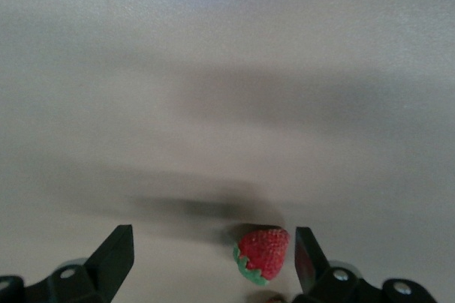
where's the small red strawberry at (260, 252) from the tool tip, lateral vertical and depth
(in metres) From the current fingertip position, the small red strawberry at (260, 252) is reached by moving 0.025 m right, 0.015 m down and 0.006 m forward.
